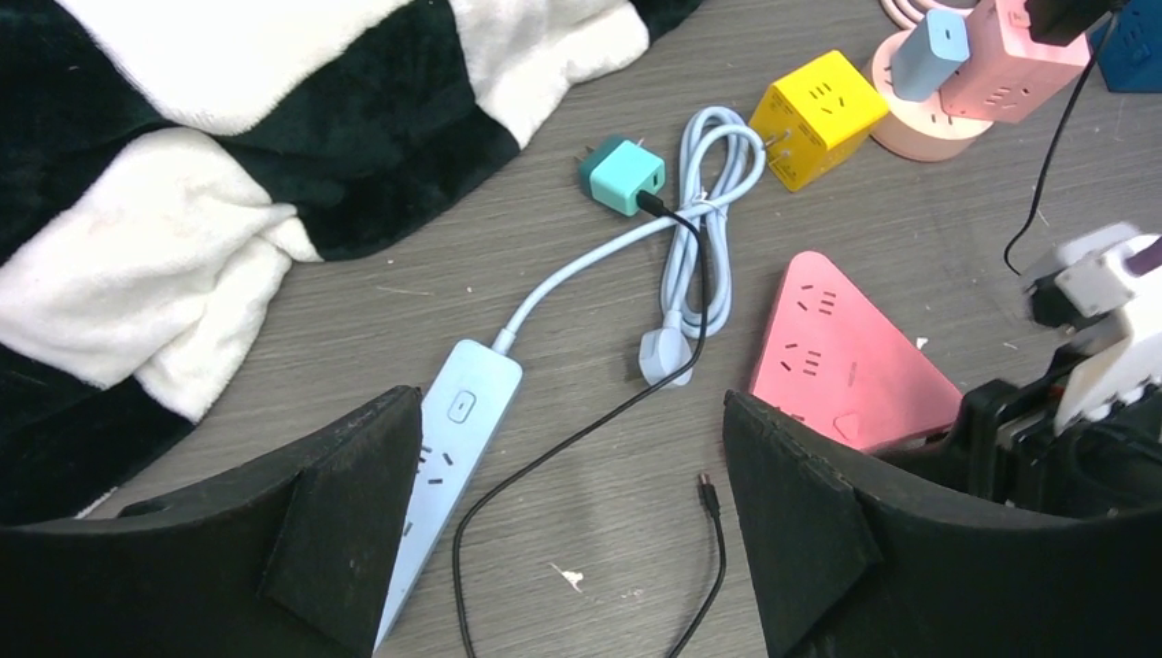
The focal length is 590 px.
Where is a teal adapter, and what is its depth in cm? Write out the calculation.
Position in the image: (622, 170)
Edge pixels: (588, 155), (654, 194)
Size in the image = sqrt((654 - 588)^2 + (194 - 155)^2) = 77 px
Actual size: about 5.1 cm
Depth = focal length * actual size / size in the image = 590 * 5.1 / 77 = 39.1 cm
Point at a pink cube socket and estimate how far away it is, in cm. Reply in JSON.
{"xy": [1014, 71], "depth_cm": 38.2}
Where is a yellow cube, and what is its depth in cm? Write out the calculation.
Position in the image: (821, 110)
Edge pixels: (767, 148), (868, 83)
Size in the image = sqrt((868 - 767)^2 + (148 - 83)^2) = 120 px
Actual size: about 7.6 cm
Depth = focal length * actual size / size in the image = 590 * 7.6 / 120 = 37.4 cm
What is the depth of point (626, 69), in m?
0.453
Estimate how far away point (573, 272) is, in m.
0.374
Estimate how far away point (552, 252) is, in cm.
40.1
